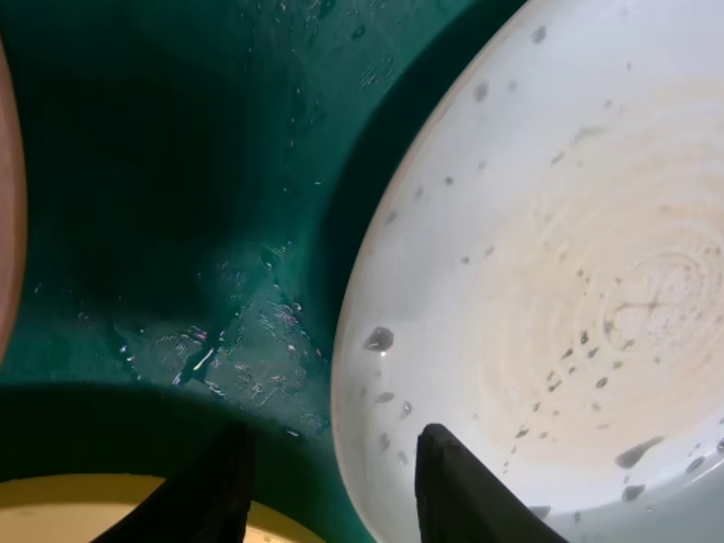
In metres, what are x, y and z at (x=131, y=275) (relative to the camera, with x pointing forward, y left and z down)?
(0.098, 0.047, 0.001)

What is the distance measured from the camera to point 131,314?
0.101 meters

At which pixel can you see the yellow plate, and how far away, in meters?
(17, 512), 0.093 meters

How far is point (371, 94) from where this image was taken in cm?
9.7

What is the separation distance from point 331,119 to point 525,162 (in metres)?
0.044

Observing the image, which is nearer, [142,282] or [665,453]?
[142,282]

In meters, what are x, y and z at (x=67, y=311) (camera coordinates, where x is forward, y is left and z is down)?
(0.097, 0.061, 0.008)

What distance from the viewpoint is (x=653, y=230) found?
0.413 feet

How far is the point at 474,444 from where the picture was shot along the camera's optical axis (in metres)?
0.140

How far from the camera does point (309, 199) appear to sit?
102 mm

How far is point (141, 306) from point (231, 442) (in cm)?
3.8

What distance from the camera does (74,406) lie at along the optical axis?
10.5 cm

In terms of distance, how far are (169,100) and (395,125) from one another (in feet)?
0.144

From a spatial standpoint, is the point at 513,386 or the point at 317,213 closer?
the point at 317,213

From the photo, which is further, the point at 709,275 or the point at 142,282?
the point at 709,275

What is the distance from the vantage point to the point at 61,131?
84 millimetres

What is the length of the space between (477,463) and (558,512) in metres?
0.112

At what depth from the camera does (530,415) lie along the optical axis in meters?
0.141
